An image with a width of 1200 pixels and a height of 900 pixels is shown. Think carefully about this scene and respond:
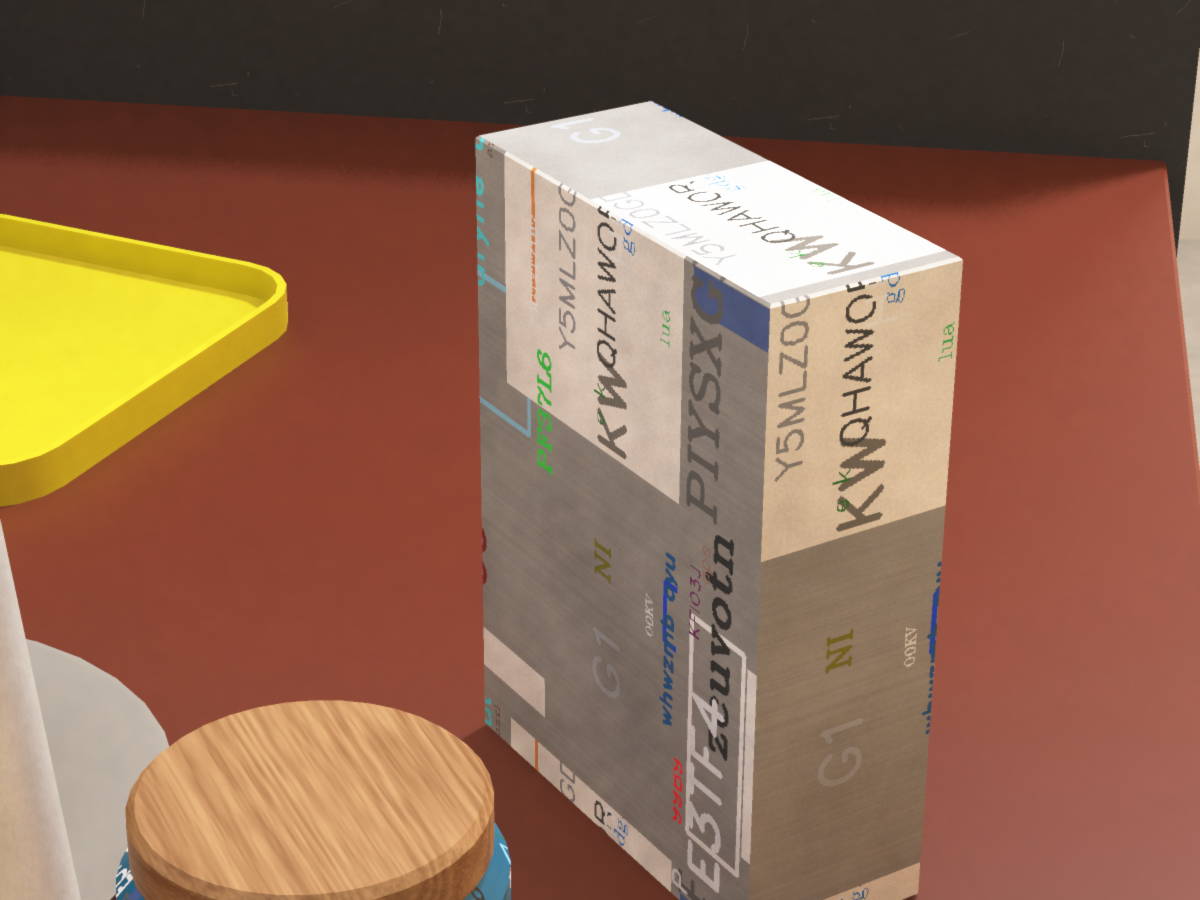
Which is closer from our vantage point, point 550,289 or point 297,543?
point 550,289

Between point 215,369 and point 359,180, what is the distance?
23.7 cm

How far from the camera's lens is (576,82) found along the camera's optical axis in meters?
1.343

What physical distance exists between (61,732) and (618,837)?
0.578ft

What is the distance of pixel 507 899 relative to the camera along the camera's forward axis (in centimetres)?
56.8

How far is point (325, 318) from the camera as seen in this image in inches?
44.55

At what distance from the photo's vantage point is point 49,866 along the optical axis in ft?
1.151

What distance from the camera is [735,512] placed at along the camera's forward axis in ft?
2.230

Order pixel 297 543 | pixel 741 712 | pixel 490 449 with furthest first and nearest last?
pixel 297 543
pixel 490 449
pixel 741 712

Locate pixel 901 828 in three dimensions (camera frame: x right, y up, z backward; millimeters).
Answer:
(85, -107, -744)

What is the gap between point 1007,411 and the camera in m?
1.052

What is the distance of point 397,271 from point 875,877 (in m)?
0.506

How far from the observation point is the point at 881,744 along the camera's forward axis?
72.6 centimetres

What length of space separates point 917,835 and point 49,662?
28.1 cm

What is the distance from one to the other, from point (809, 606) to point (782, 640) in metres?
0.011

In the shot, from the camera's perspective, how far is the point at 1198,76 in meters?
3.613

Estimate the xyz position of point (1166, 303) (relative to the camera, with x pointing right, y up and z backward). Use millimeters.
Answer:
(247, 64, -1151)

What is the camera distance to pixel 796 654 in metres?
0.695

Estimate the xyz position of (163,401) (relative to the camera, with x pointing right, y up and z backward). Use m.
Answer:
(-0.172, 0.019, -1.040)

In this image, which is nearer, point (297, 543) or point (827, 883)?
point (827, 883)

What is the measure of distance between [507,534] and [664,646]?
86 mm

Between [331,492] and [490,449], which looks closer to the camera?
[490,449]

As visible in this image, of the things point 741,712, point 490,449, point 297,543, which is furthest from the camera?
point 297,543
